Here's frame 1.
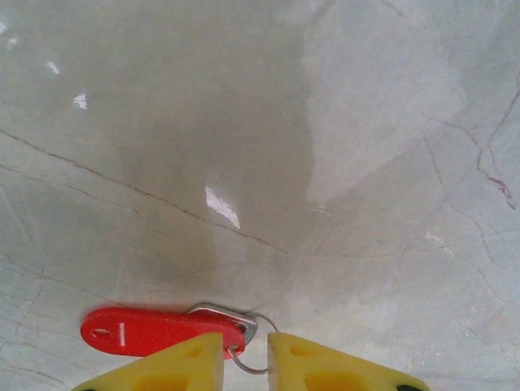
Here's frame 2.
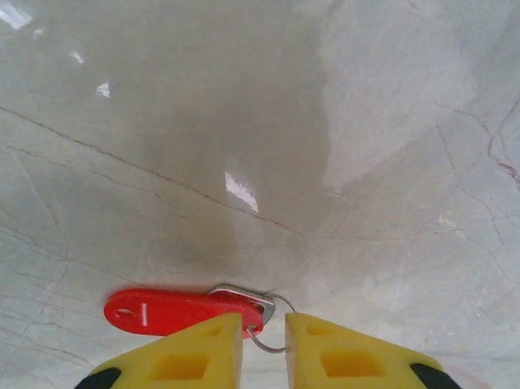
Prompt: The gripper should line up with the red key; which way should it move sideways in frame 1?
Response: Left.

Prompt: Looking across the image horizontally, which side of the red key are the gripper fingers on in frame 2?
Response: Right.

